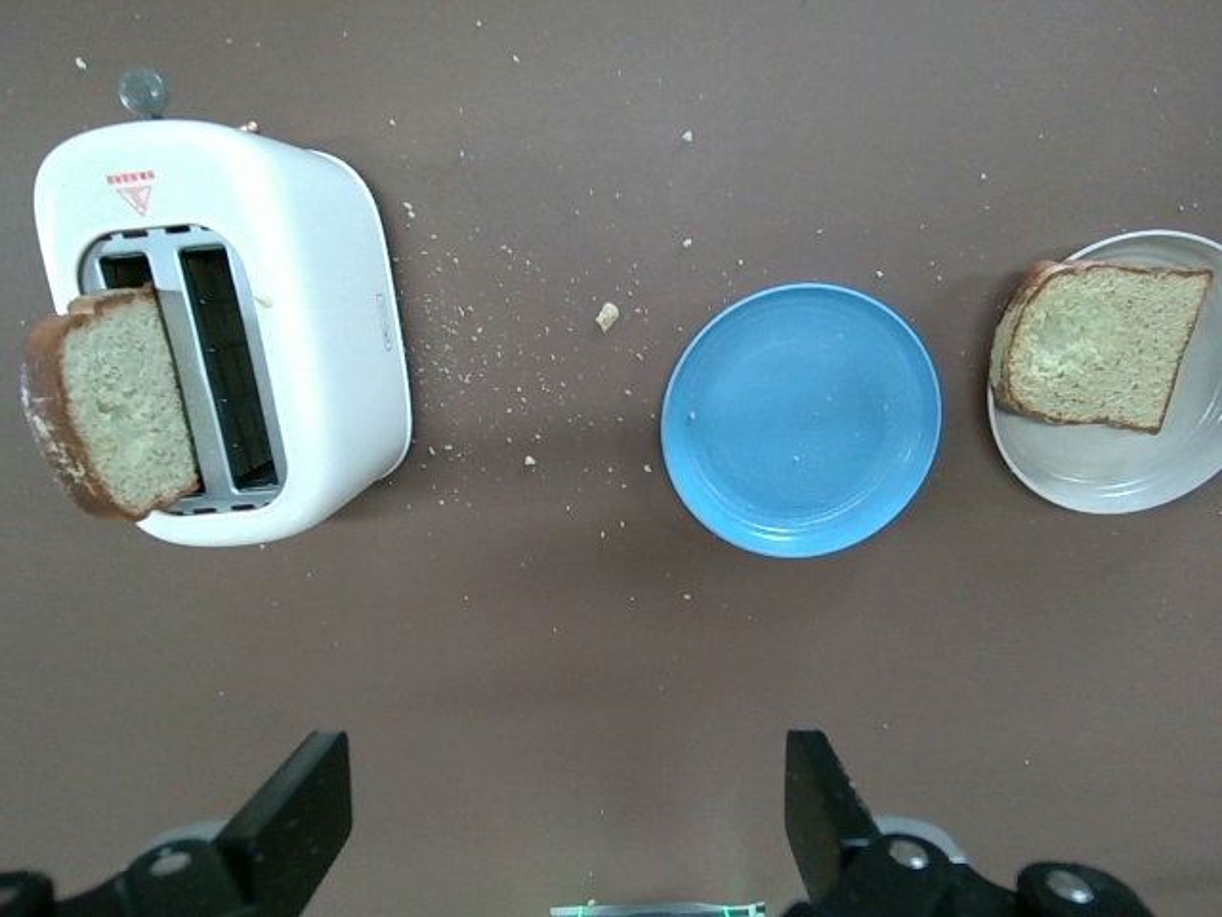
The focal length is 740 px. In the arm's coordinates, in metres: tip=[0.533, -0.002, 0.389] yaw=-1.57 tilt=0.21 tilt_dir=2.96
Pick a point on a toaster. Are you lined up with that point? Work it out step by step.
Toaster: pixel (252, 230)
Going straight down, the gripper lands at: (622, 396)
Error right in the picture ≈ -0.176 m
Error up in the picture ≈ 0.118 m
Picture right, in the arm's axes = (cos(yaw), sin(yaw)) = (cos(-1.57), sin(-1.57)) = (0.001, -1.000)
Picture up, in the arm's axes = (-sin(yaw), cos(yaw)) = (1.000, 0.001)
Move = error right × picture right + error up × picture up = -0.176 × (0.001, -1.000) + 0.118 × (1.000, 0.001) = (0.118, 0.176) m
Target = tip + move = (0.533, -0.002) + (0.118, 0.176) = (0.651, 0.174) m
Length of the move = √(0.118² + 0.176²) = 0.212 m
Lined up (within 0.02 m)? 0.212 ≥ 0.02, so no
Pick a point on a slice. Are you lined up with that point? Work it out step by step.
Slice: pixel (100, 377)
Going straight down, the gripper lands at: (622, 396)
Error right in the picture ≈ -0.234 m
Error up in the picture ≈ 0.054 m
Picture right, in the arm's axes = (cos(yaw), sin(yaw)) = (cos(-1.57), sin(-1.57)) = (0.001, -1.000)
Picture up, in the arm's axes = (-sin(yaw), cos(yaw)) = (1.000, 0.001)
Move = error right × picture right + error up × picture up = -0.234 × (0.001, -1.000) + 0.054 × (1.000, 0.001) = (0.054, 0.234) m
Target = tip + move = (0.533, -0.002) + (0.054, 0.234) = (0.587, 0.232) m
Length of the move = √(0.054² + 0.234²) = 0.240 m
Lined up (within 0.02 m)? 0.240 ≥ 0.02, so no
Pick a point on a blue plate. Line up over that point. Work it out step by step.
Blue plate: pixel (804, 402)
Going straight down, the gripper lands at: (622, 396)
Error right in the picture ≈ 0.132 m
Error up in the picture ≈ -0.005 m
Picture right, in the arm's axes = (cos(yaw), sin(yaw)) = (cos(-1.57), sin(-1.57)) = (0.001, -1.000)
Picture up, in the arm's axes = (-sin(yaw), cos(yaw)) = (1.000, 0.001)
Move = error right × picture right + error up × picture up = 0.132 × (0.001, -1.000) + (-0.005) × (1.000, 0.001) = (-0.005, -0.132) m
Target = tip + move = (0.533, -0.002) + (-0.005, -0.132) = (0.528, -0.134) m
Length of the move = √((-0.005)² + (-0.132)²) = 0.132 m
Lined up already (within 0.02 m)? 0.132 ≥ 0.02, so no
